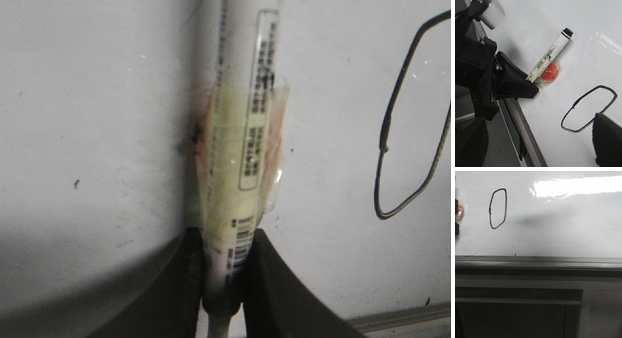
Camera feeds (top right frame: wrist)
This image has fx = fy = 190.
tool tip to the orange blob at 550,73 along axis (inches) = 6.6
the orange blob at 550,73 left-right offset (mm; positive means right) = 15
